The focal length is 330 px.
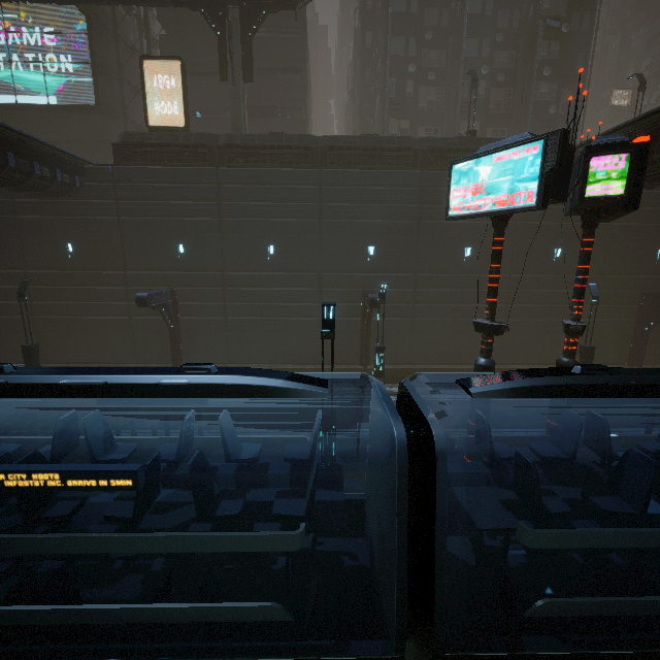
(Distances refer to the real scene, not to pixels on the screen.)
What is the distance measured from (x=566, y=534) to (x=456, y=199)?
7.90 metres

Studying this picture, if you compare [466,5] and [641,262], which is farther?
[466,5]

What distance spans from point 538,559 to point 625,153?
338 inches

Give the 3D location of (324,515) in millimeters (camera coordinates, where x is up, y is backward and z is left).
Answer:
(-2546, -4539, 78)

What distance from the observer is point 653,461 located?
418 cm

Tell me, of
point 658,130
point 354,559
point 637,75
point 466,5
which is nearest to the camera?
point 354,559

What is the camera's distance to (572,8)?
26.4 metres

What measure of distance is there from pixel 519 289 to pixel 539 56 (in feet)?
68.2

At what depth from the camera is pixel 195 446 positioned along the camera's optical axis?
5.98 metres

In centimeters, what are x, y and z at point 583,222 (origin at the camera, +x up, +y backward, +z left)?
(285, -874, -671)

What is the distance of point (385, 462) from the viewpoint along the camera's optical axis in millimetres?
4496

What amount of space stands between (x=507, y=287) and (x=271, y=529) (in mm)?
21188

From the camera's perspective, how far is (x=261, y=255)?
20.4 meters

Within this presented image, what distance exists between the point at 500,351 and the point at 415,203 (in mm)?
11209

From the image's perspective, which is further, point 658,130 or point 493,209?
point 658,130

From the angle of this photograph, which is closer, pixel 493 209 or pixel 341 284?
pixel 493 209

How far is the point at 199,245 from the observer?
2017 cm

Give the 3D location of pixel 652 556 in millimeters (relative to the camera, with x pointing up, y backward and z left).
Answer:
(-4191, -6109, -5966)

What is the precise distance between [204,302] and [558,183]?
1873 cm

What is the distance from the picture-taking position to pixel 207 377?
439 centimetres

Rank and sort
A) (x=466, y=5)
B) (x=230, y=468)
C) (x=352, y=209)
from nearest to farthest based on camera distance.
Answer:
(x=230, y=468) → (x=352, y=209) → (x=466, y=5)

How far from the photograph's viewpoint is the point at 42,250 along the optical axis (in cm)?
2003

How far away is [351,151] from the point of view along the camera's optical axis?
19.5 meters
